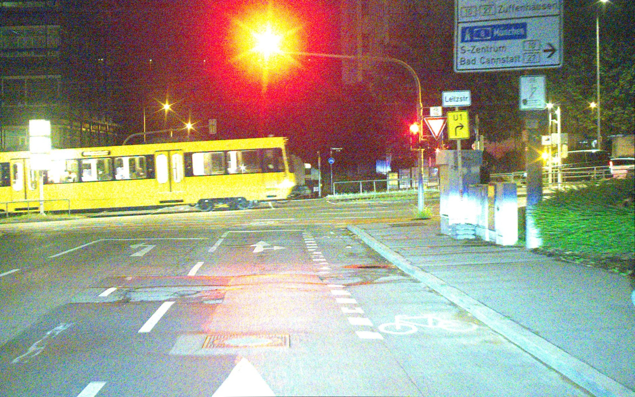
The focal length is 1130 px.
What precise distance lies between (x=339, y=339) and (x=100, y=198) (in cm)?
4622

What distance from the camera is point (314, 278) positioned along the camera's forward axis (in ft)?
56.7

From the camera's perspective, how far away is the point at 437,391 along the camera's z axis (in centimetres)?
828

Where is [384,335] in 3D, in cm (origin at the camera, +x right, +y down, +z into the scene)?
(68, 139, 1121)

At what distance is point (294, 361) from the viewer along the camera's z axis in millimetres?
9510

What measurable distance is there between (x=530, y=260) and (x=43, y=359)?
32.7 feet

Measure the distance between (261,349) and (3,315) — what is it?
420cm

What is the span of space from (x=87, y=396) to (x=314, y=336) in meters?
3.45

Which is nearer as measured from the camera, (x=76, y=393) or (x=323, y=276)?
(x=76, y=393)

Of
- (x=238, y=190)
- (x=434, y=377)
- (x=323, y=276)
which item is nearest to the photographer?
(x=434, y=377)

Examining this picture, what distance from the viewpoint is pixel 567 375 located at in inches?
343

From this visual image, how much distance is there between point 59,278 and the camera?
17785mm

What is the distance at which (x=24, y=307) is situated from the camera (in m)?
13.7

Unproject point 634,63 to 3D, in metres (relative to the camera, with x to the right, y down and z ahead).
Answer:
(21.78, -8.90, 77.46)

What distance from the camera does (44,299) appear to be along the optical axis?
14.7 metres

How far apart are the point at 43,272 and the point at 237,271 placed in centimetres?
326

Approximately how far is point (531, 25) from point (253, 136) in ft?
118

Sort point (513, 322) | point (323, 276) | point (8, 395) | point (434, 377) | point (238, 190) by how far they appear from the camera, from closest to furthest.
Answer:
point (8, 395), point (434, 377), point (513, 322), point (323, 276), point (238, 190)

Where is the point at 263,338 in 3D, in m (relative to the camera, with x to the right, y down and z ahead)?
(-0.49, 1.36, 10.74)

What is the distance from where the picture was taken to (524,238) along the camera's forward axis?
69.5ft

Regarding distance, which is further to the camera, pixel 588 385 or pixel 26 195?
pixel 26 195

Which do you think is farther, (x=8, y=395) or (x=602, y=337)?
(x=602, y=337)

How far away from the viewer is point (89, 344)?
35.3ft
